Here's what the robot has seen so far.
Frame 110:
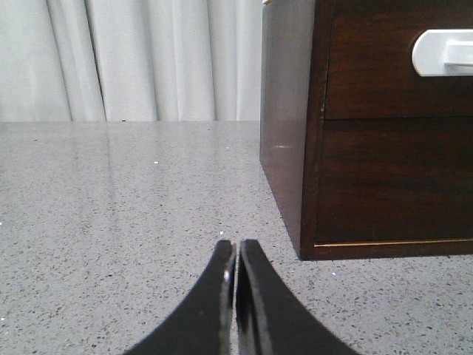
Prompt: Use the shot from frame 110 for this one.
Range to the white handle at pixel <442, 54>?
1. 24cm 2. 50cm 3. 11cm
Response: 1. 24cm

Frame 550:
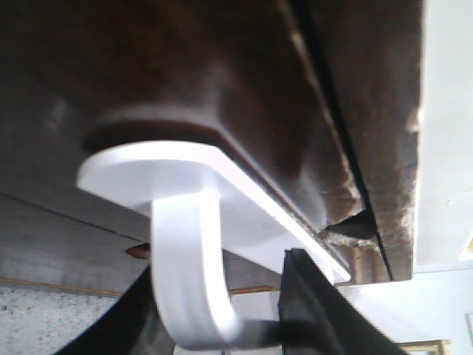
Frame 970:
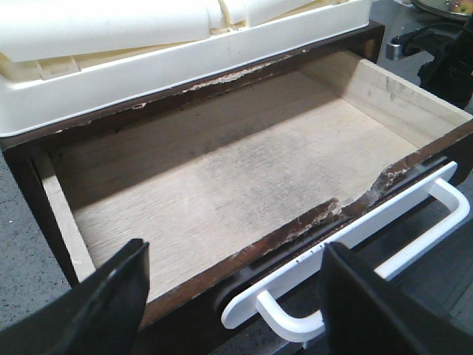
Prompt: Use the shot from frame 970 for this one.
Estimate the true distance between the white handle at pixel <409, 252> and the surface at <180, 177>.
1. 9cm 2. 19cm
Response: 2. 19cm

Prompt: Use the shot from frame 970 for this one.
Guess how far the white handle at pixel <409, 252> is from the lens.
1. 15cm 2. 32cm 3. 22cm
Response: 3. 22cm

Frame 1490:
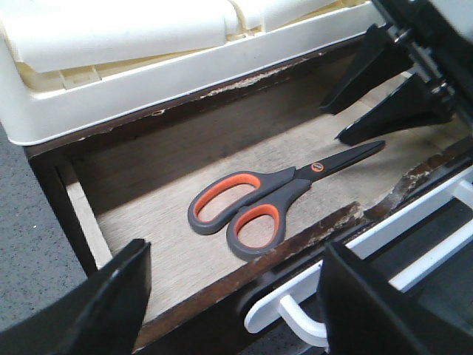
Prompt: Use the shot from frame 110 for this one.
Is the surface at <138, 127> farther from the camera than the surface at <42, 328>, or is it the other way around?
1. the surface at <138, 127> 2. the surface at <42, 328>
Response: 1. the surface at <138, 127>

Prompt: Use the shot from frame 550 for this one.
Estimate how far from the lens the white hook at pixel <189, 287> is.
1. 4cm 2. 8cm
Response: 2. 8cm

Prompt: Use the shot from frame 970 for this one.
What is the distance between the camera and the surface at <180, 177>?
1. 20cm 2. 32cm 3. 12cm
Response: 2. 32cm

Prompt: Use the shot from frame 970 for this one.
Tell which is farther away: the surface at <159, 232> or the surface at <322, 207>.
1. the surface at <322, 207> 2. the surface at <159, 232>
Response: 2. the surface at <159, 232>

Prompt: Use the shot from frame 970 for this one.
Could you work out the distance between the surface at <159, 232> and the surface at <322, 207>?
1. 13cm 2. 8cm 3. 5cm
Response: 1. 13cm

